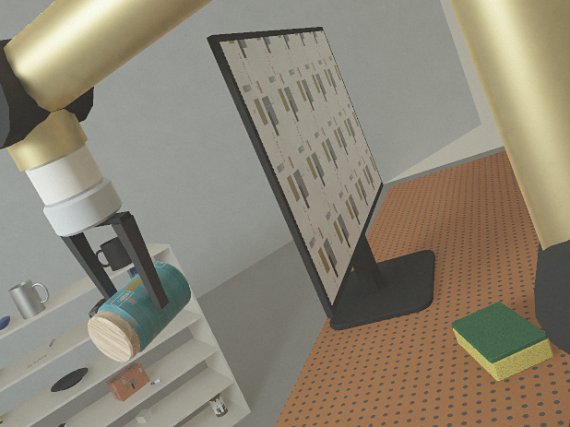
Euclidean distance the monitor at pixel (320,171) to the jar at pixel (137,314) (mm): 333
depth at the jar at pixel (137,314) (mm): 590
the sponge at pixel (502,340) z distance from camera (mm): 613
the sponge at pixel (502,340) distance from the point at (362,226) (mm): 336
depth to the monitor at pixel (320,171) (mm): 786
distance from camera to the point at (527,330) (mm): 612
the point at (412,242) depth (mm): 1101
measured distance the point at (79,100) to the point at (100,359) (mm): 1766
